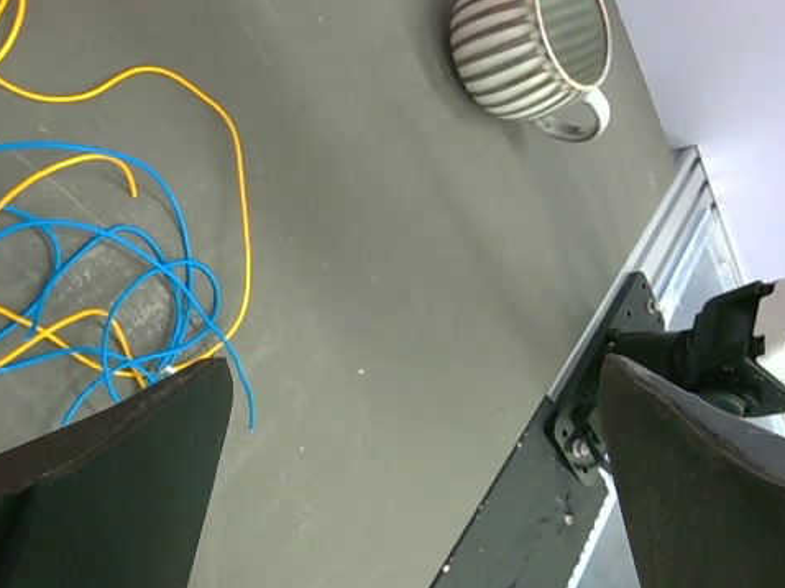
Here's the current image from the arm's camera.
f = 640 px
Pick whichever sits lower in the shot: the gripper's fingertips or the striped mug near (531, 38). The gripper's fingertips.
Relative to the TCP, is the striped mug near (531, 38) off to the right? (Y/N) Y.
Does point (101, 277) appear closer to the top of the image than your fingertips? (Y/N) Y.
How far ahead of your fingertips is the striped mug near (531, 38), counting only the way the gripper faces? 27.4 cm.
